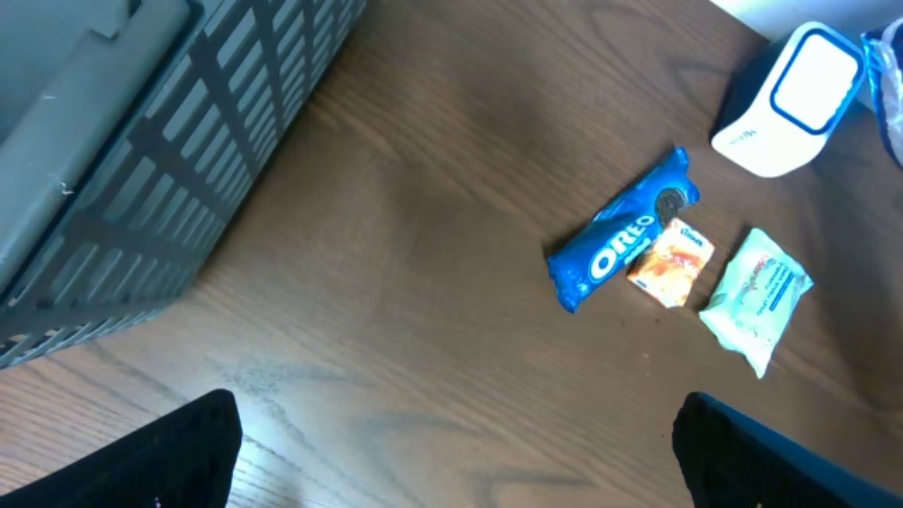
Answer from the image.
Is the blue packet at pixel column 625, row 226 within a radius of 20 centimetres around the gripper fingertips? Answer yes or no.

No

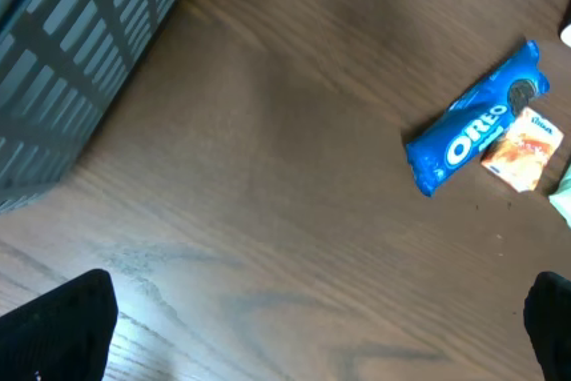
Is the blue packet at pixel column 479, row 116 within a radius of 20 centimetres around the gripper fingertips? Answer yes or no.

No

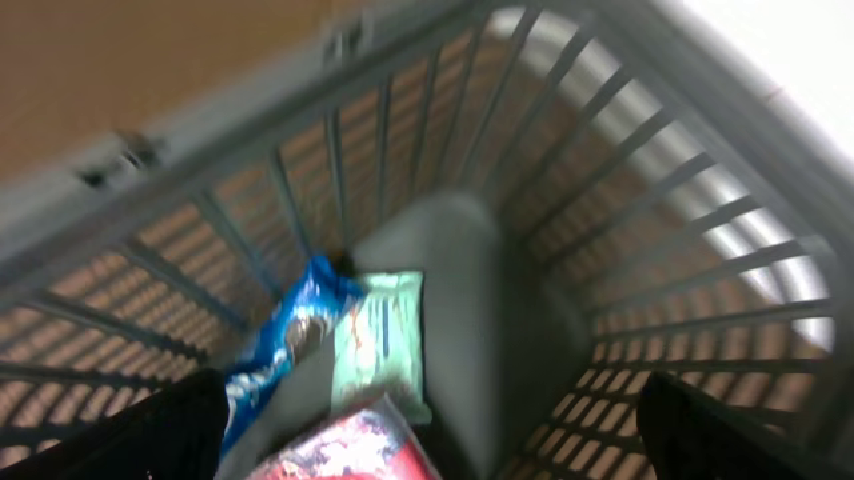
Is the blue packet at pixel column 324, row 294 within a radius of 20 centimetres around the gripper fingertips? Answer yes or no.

No

